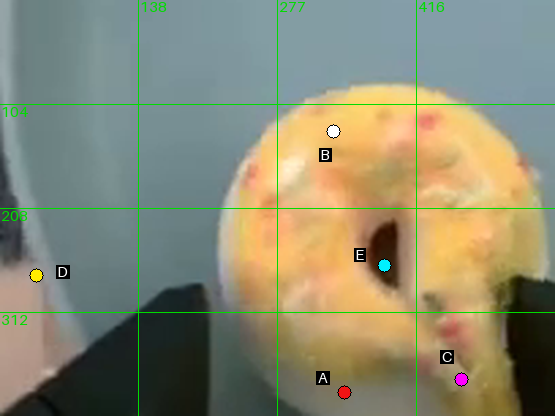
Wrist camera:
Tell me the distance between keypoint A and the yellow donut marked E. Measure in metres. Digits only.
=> 0.017
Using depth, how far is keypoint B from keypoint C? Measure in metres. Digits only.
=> 0.032
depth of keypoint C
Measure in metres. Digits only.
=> 0.101
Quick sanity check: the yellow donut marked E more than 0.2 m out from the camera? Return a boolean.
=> false
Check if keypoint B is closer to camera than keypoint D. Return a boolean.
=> true
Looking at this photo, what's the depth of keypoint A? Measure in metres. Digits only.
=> 0.103
